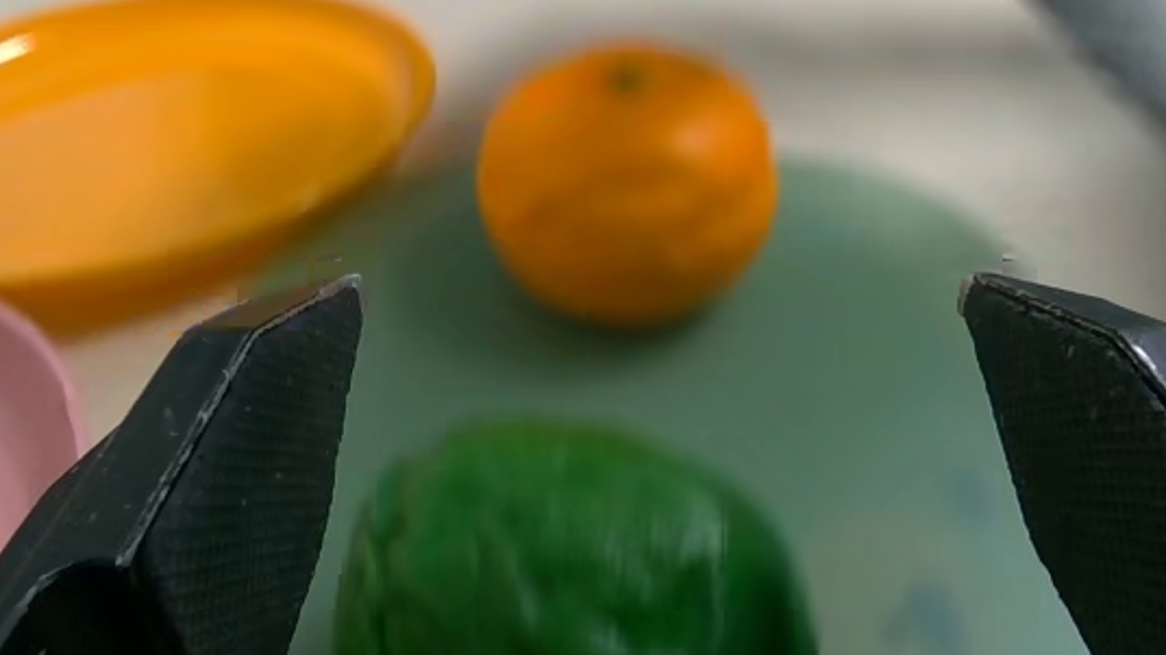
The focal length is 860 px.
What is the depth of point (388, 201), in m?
0.260
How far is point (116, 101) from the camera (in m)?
0.319
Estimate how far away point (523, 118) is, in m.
0.198
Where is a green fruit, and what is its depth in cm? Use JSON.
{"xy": [557, 586], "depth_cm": 10.5}
